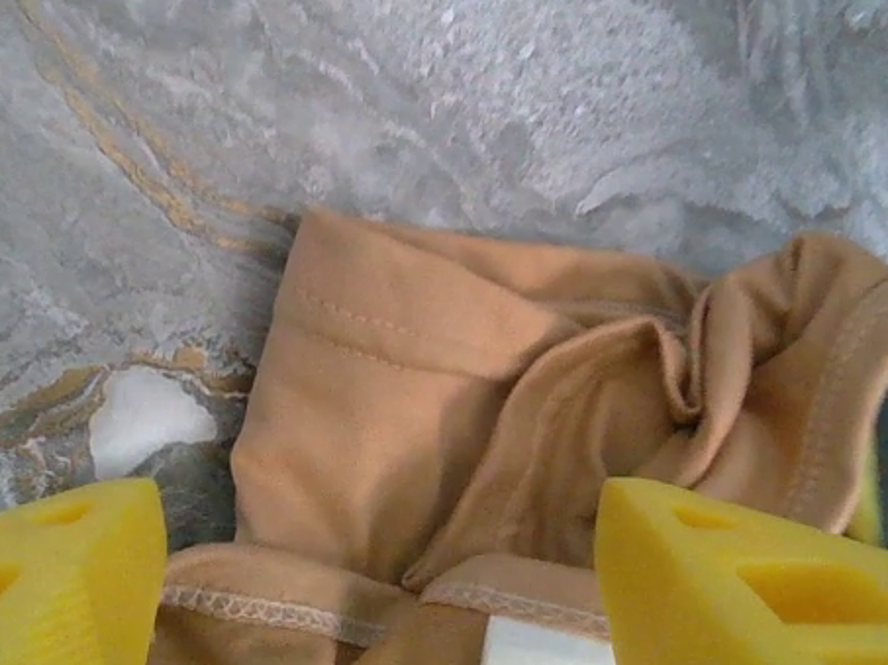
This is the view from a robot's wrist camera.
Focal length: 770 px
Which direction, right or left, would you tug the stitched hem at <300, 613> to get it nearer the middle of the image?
Right
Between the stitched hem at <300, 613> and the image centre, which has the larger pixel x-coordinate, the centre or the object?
The centre
